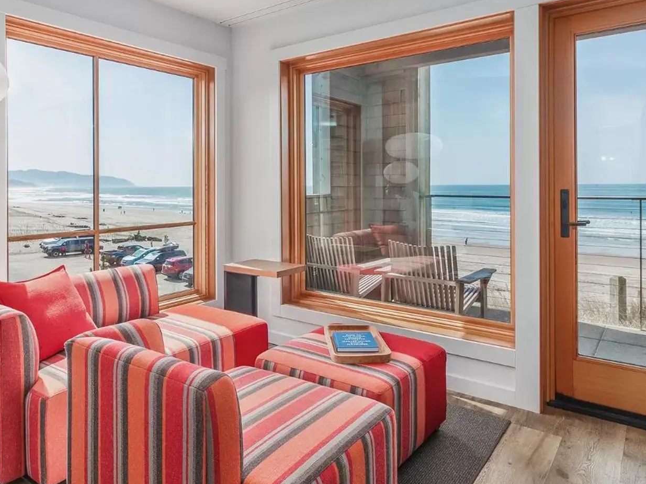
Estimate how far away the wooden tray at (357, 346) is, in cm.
226.0
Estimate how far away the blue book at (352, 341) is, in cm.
244.3
